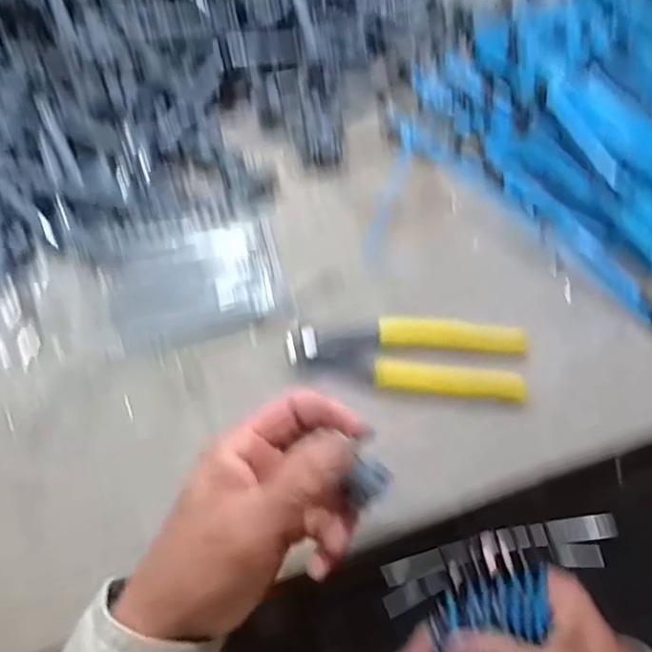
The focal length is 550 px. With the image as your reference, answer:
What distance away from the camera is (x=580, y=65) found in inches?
17.30

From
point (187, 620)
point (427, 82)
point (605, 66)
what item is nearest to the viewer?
point (187, 620)

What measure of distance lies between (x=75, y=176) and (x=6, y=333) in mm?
135

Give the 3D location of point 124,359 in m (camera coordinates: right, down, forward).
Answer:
(-0.140, 0.026, 0.433)

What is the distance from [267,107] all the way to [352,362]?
0.258m

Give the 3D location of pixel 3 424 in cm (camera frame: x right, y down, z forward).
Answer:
(-21.4, 6.9, 42.0)

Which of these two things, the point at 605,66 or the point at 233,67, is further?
the point at 233,67

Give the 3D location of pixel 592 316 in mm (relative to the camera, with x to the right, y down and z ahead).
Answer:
(203, -7, 390)

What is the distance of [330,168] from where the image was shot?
1.610 ft

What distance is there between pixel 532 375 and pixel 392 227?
0.165 metres

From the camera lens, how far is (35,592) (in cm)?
36.2

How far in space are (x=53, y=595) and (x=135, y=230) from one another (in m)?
0.268

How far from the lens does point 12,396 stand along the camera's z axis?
43.0cm

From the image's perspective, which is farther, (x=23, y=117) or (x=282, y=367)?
(x=23, y=117)

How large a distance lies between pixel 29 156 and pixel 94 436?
9.31 inches

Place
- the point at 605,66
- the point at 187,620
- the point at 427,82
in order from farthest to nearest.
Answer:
the point at 427,82 → the point at 605,66 → the point at 187,620

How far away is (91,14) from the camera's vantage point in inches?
20.32

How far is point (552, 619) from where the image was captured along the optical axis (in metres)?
0.235

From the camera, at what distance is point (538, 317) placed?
398mm

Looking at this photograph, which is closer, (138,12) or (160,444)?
(160,444)

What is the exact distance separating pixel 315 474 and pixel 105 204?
34.2cm

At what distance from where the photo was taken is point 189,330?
0.437 metres

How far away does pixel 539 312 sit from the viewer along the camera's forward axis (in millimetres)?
400
